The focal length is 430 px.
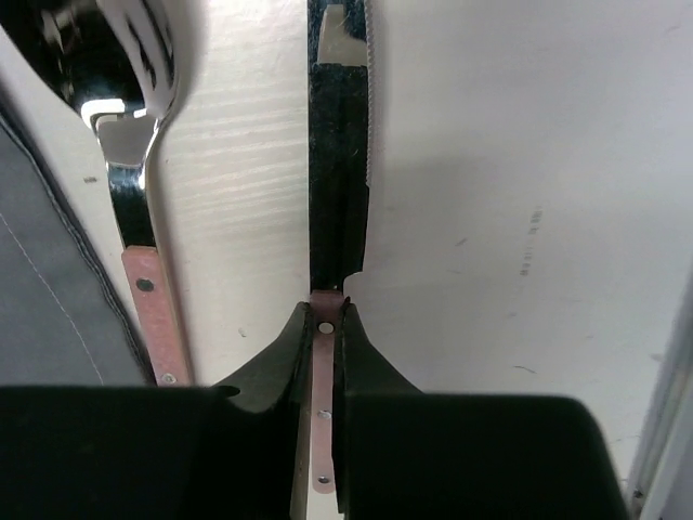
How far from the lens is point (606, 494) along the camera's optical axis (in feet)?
0.095

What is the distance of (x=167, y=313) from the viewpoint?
0.149 meters

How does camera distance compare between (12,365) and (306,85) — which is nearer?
(306,85)

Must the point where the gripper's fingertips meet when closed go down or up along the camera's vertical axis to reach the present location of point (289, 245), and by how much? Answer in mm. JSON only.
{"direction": "up", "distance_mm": 24}

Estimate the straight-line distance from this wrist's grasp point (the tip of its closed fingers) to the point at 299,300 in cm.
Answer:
1.2

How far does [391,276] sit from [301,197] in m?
0.041

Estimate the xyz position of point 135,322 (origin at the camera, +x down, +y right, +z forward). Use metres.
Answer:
(0.021, -0.080, 0.159)

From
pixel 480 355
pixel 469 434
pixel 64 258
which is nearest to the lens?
pixel 469 434

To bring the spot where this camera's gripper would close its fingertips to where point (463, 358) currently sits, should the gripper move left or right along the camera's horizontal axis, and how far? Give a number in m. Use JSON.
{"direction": "right", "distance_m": 0.052}

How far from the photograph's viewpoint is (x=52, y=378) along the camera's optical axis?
176 mm

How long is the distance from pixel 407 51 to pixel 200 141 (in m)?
0.062

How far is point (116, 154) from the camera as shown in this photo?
12.0 cm

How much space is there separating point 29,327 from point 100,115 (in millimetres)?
98

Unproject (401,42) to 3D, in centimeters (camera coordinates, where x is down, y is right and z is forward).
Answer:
(-5.7, 1.4, 10.7)

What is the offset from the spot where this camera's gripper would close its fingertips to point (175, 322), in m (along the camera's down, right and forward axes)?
(0.004, -0.056, 0.003)

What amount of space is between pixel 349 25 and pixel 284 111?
0.094 ft

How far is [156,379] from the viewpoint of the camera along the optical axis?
172 mm

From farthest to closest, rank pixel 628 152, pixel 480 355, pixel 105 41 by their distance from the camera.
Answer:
pixel 480 355
pixel 628 152
pixel 105 41

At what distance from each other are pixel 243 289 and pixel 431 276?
0.066 m

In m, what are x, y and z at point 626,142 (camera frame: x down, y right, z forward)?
(-0.035, 0.079, 0.118)

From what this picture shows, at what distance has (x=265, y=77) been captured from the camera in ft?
0.369

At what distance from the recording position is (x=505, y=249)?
138 mm

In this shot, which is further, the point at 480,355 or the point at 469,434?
the point at 480,355

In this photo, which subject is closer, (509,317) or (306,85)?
(306,85)

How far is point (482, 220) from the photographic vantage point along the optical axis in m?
0.133

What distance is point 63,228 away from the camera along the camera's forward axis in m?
0.136

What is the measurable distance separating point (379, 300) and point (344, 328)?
0.120ft
